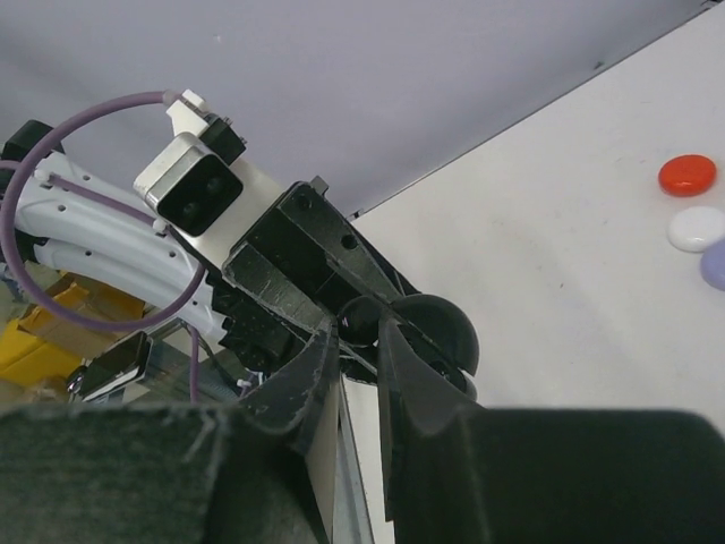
Operator: Check whether the distance from the camera to the surface at (463,294) exceeds 37 inches.
Robot: No
Operator: what is distance of the surface at (461,356) to the camera
Answer in inches.
Robot: 6.7
Operator: farther from camera: the surface at (608,321) or the surface at (232,48)?
Robot: surface at (232,48)
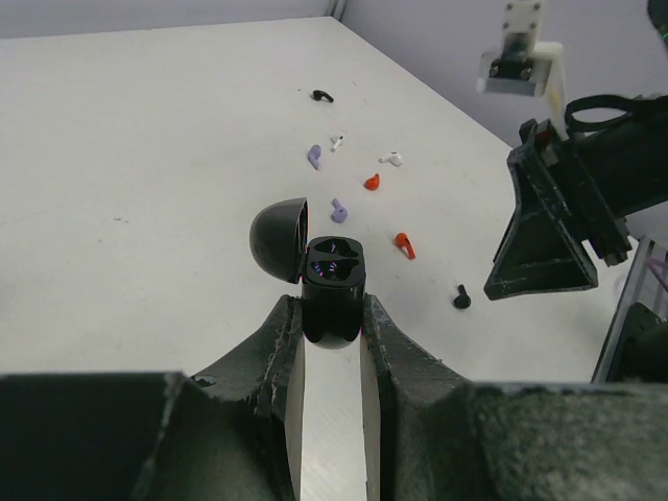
Operator: Check whether the distance from the camera to the surface at (454,76) exceeds 12 inches.
Robot: Yes
Operator: what is distance of the surface at (492,358) to the camera
Answer in inches.
Robot: 15.5
Operator: farther from camera: the surface at (402,179) or the surface at (396,85)?
Robot: surface at (396,85)
